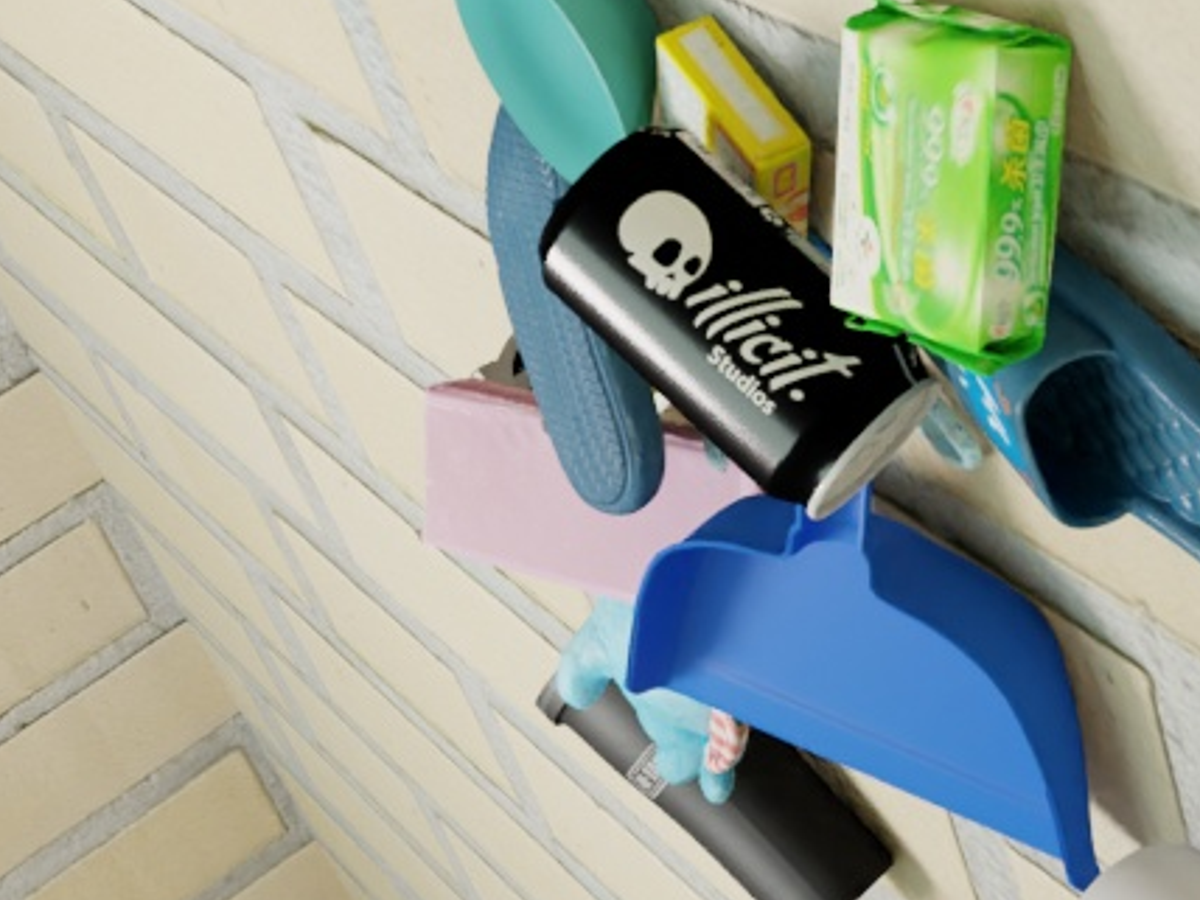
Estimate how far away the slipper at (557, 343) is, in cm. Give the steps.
Edges: (493, 128), (645, 504)
Real span parallel to the image plane ≈ 18.2 cm
Apparent span = √((645 - 493)² + (504 - 128)²) = 406 px
Focal length ≈ 2570 px
Depth = focal length × real span / apparent span = 2570 × 18.2 / 406 = 115.2 cm
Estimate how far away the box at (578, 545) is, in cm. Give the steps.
Edges: (430, 386), (755, 493)
Real span parallel to the image plane ≈ 16.7 cm
Apparent span = √((755 - 430)² + (493 - 386)²) = 342 px
Depth = focal length × real span / apparent span = 2570 × 16.7 / 342 = 125.5 cm
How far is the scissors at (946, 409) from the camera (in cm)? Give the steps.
Edges: (825, 241), (972, 472)
Real span parallel to the image plane ≈ 11.0 cm
Apparent span = √((972 - 825)² + (472 - 241)²) = 274 px
Depth = focal length × real span / apparent span = 2570 × 11.0 / 274 = 103.2 cm
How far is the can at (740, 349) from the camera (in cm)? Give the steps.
Edges: (575, 181), (885, 463)
Real span parallel to the image plane ≈ 15.7 cm
Apparent span = √((885 - 575)² + (463 - 181)²) = 419 px
Depth = focal length × real span / apparent span = 2570 × 15.7 / 419 = 96.3 cm
